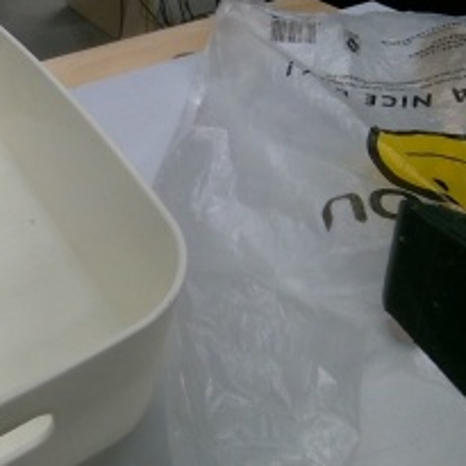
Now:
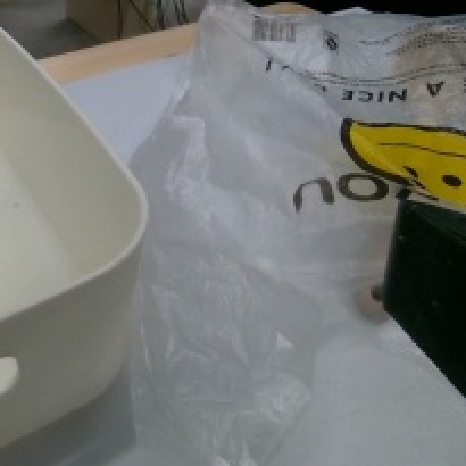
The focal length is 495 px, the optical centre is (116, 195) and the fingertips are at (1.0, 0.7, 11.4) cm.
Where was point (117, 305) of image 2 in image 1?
[152, 350]
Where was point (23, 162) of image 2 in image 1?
[39, 177]
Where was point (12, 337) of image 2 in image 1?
[50, 396]
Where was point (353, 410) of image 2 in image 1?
[394, 443]
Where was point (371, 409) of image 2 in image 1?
[415, 446]
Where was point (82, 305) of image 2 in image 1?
[123, 359]
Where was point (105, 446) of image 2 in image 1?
out of view
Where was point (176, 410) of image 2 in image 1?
[218, 458]
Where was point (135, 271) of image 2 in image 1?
[171, 314]
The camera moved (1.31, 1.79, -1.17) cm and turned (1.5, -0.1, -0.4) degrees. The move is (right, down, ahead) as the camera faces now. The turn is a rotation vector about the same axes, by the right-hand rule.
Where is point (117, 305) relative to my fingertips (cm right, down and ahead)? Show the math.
Same point in image 1: (152, 350)
Lens distortion: small
With the camera's turn undone = (152, 350) rotated by (-1.5, 0.1, 0.4) degrees = (152, 365)
Shift in y = 365 - 305 = 60 px
Pixels from centre = 365 - 195 = 170 px
Depth = (focal length * move down - pixels from centre * move ahead) / shift = (495 * 1.79 - 170 * (-1.17)) / 60 = (886.05 - (-198.9)) / 60 = 1084.95 / 60 = 18.1 cm
Right of the camera = (x - centre x) * depth / focal length = (117 - 116) * 18.1 / 495 = 0.0 cm
Down from the camera = (y - centre y) * depth / focal length = (305 - 195) * 18.1 / 495 = 4.0 cm
Offset = (right, down, depth) - fingertips = (0.0, 4.0, 18.1) - (1.0, 0.7, 11.4) = (-1.0, 3.3, 6.7) cm
If I closed now, would that point be between the fingertips? no
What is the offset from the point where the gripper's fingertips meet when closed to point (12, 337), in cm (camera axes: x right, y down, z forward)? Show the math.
Same point in image 1: (50, 396)
Lens distortion: small
With the camera's turn undone = (50, 396) rotated by (-1.5, 0.1, 0.4) degrees = (49, 411)
Shift in y = 411 - 337 = 74 px
Pixels from centre = 411 - 195 = 216 px
Depth = (focal length * move down - pixels from centre * move ahead) / shift = (495 * 1.79 - 216 * (-1.17)) / 74 = (886.05 - (-252.72)) / 74 = 1138.77 / 74 = 15.4 cm
Right of the camera = (x - centre x) * depth / focal length = (12 - 116) * 15.4 / 495 = -3.2 cm
Down from the camera = (y - centre y) * depth / focal length = (337 - 195) * 15.4 / 495 = 4.4 cm
Offset = (right, down, depth) - fingertips = (-3.2, 4.4, 15.4) - (1.0, 0.7, 11.4) = (-4.2, 3.7, 4.0) cm
If I closed now, would that point be between the fingertips? no
